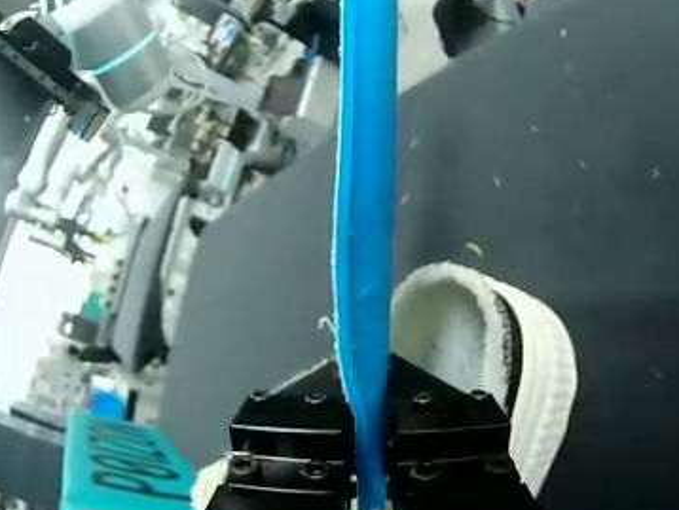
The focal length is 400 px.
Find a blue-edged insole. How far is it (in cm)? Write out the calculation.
Position in the image: (361, 169)
Edges: (335, 220), (394, 222)
Size in the image = √((394 - 335)² + (222 - 220)²) = 59 px
True size ≈ 1.2 cm
Distance from the camera = focal length · true size / size in the image = 400 · 1.2 / 59 = 8.1 cm
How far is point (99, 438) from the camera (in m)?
0.35
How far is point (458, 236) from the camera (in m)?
0.21
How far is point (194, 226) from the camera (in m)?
1.31
